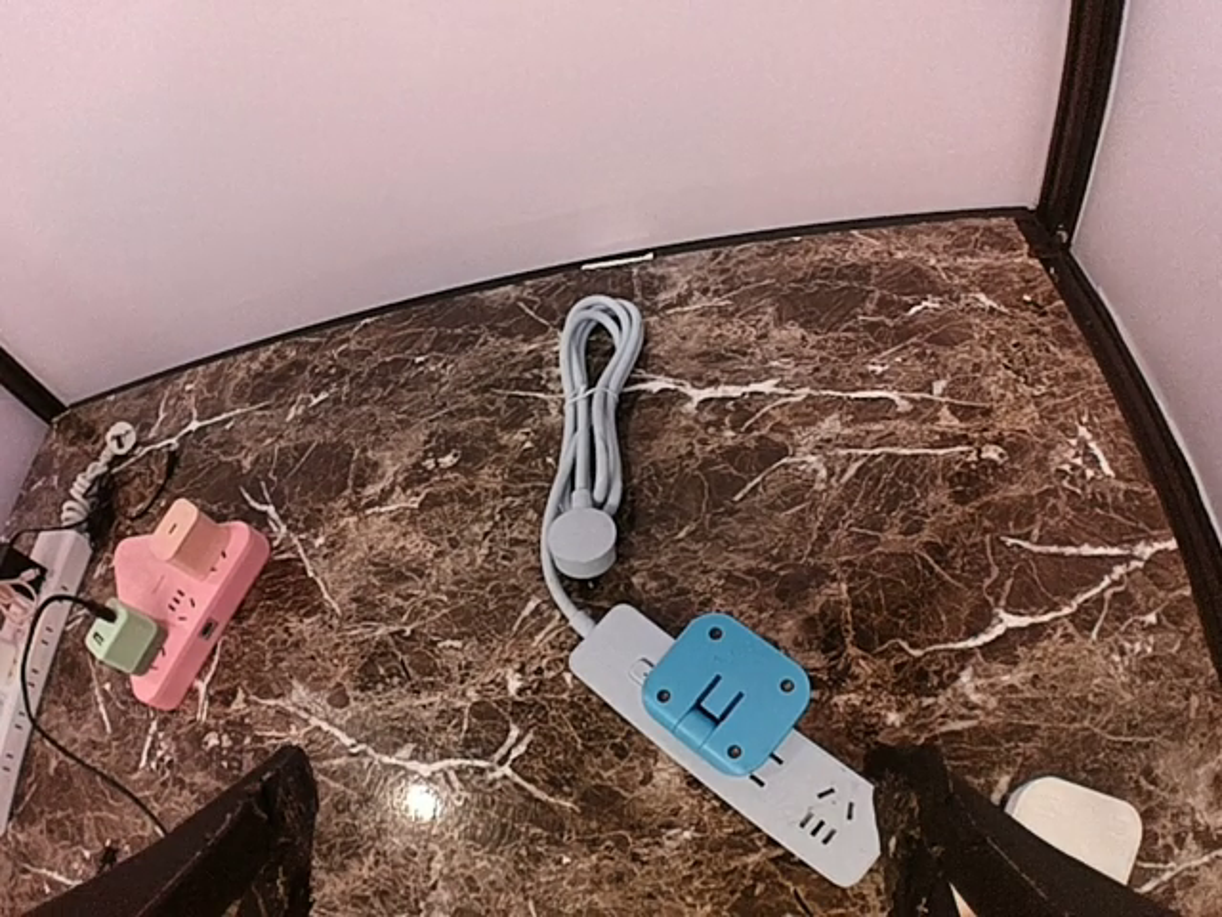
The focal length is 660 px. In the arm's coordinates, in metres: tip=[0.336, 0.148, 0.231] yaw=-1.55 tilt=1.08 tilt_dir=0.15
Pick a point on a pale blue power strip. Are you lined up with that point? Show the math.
Pale blue power strip: pixel (821, 799)
Going straight down, the gripper lands at: (707, 836)
Error right in the image ≈ 0.053 m
Error up in the image ≈ 0.011 m
Image right, in the arm's axes = (cos(yaw), sin(yaw)) = (cos(-1.55), sin(-1.55)) = (0.021, -1.000)
Image up, in the arm's axes = (-sin(yaw), cos(yaw)) = (1.000, 0.021)
Move = error right × image right + error up × image up = 0.053 × (0.021, -1.000) + 0.011 × (1.000, 0.021) = (0.012, -0.053) m
New position = tip + move = (0.336, 0.148) + (0.012, -0.053) = (0.348, 0.095) m
Length of the move = √(0.012² + (-0.053)²) = 0.054 m
Lined up (within 0.02 m)? 0.054 ≥ 0.02, so no
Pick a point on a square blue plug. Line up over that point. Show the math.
Square blue plug: pixel (724, 694)
Going straight down, the gripper lands at: (707, 836)
Error right in the image ≈ 0.014 m
Error up in the image ≈ 0.060 m
Image right, in the arm's axes = (cos(yaw), sin(yaw)) = (cos(-1.55), sin(-1.55)) = (0.021, -1.000)
Image up, in the arm's axes = (-sin(yaw), cos(yaw)) = (1.000, 0.021)
Move = error right × image right + error up × image up = 0.014 × (0.021, -1.000) + 0.060 × (1.000, 0.021) = (0.060, -0.013) m
New position = tip + move = (0.336, 0.148) + (0.060, -0.013) = (0.396, 0.135) m
Length of the move = √(0.060² + (-0.013)²) = 0.061 m
Already lined up (within 0.02 m)? 0.061 ≥ 0.02, so no
